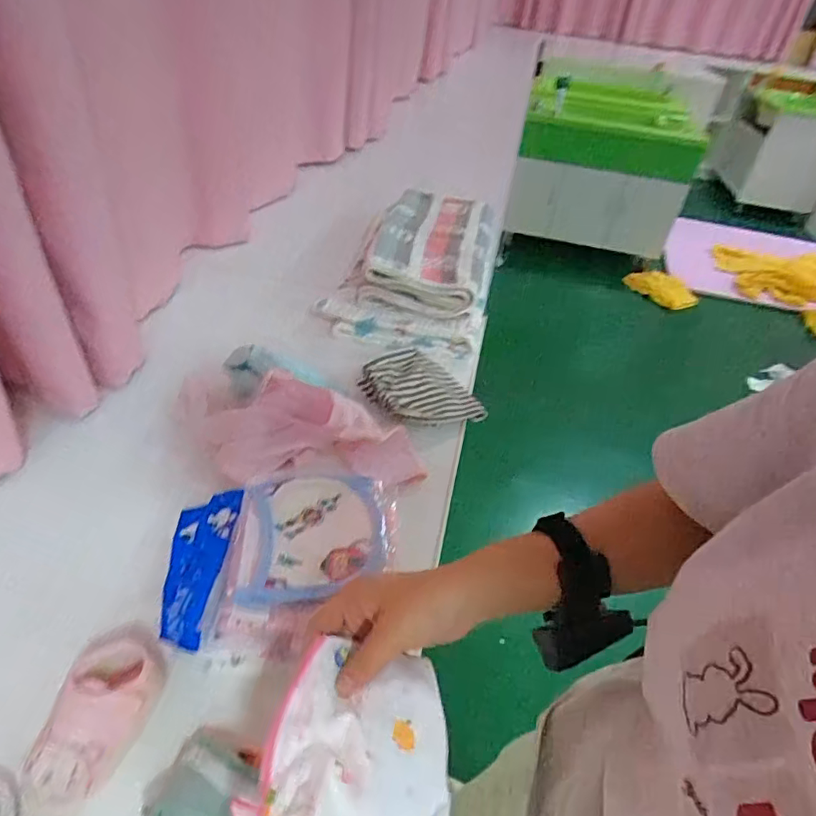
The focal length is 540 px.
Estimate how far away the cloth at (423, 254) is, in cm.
99.4
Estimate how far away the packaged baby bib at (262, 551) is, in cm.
50.1
